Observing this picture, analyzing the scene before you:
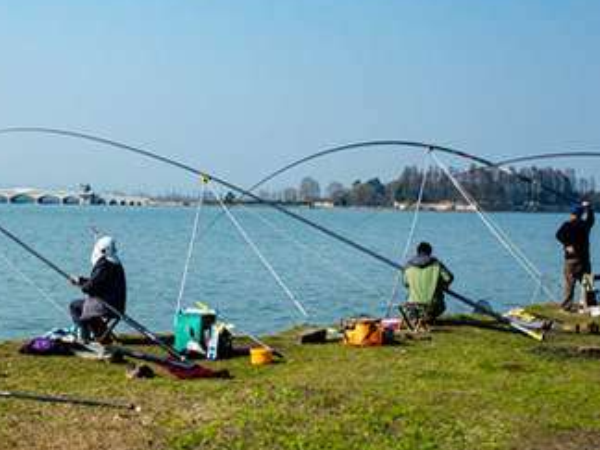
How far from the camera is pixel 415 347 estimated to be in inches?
478

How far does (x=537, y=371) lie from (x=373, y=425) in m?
3.54

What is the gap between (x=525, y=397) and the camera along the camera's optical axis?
28.6 ft

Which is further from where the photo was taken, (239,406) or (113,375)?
(113,375)

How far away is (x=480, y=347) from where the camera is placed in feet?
39.7

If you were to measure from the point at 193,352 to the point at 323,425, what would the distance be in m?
4.08

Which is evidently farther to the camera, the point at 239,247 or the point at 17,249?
the point at 239,247

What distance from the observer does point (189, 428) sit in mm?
7087

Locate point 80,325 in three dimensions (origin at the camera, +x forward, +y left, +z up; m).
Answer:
(11.28, 2.85, -1.30)

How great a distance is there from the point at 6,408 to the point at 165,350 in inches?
155

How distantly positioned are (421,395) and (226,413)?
2062 millimetres

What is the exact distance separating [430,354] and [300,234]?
191ft

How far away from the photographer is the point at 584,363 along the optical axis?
10.9 m

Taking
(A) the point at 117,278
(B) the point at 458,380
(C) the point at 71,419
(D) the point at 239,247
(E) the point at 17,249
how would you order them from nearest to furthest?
(C) the point at 71,419 → (B) the point at 458,380 → (A) the point at 117,278 → (E) the point at 17,249 → (D) the point at 239,247

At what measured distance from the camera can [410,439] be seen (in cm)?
708

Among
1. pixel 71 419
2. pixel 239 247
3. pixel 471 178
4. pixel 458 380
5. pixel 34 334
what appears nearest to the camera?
pixel 71 419

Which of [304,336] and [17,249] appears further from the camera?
[17,249]

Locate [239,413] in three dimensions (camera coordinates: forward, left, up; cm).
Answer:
(744, 51, -158)

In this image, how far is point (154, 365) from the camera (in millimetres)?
10283

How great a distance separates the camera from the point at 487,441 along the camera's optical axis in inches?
281

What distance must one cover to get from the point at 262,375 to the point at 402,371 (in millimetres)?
1542

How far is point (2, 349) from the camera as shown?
11305 millimetres

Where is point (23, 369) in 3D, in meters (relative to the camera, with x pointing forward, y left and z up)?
(9.78, 3.14, -1.65)
